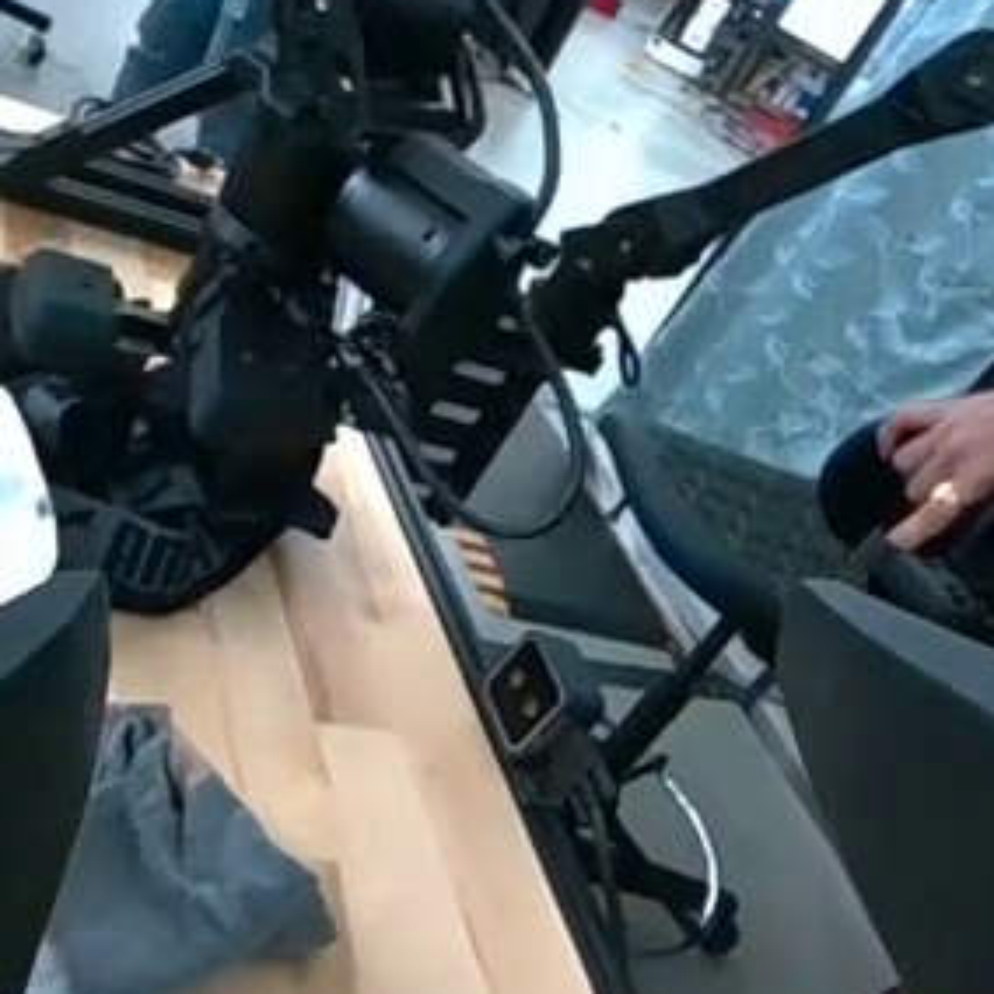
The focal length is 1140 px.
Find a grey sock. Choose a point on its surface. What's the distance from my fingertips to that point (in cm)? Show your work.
Where the fingertips would meet: at (447, 649), depth: about 11.0 cm
Grey sock: at (190, 901), depth: about 35.6 cm
Forward = object depth - fingertip depth = 35.6 - 11.0 = 24.6 cm
Right of the fingertips: about -5.8 cm
Down from the fingertips: about 12.3 cm
Straight-line distance = sqrt(forward^2 + right^2 + down^2) = sqrt(24.6^2 + (-5.8)^2 + 12.3^2) = 28.1 cm
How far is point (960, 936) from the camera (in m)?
0.080
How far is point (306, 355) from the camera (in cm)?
50.4
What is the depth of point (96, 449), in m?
0.513
